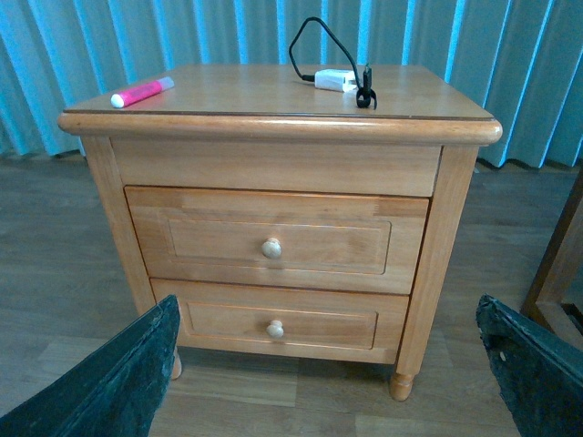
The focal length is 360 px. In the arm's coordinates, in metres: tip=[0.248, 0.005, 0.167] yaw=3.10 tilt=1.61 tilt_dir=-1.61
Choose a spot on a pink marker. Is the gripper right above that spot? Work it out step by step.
Pink marker: at (142, 91)
Spot straight below the gripper: below the image
Error right in the image ≈ -0.196 m
Error up in the image ≈ 0.391 m
Image right, in the arm's axes = (cos(yaw), sin(yaw)) = (cos(3.10), sin(3.10)) = (-0.999, 0.042)
Image up, in the arm's axes = (-sin(yaw), cos(yaw)) = (-0.042, -0.999)
Move = error right × image right + error up × image up = -0.196 × (-0.999, 0.042) + 0.391 × (-0.042, -0.999) = (0.179, -0.399) m
Goal = tip + move = (0.248, 0.005) + (0.179, -0.399) = (0.427, -0.394) m
Distance to move = √(0.179² + (-0.399)²) = 0.437 m
Lined up (within 0.02 m)? 0.437 ≥ 0.02, so no
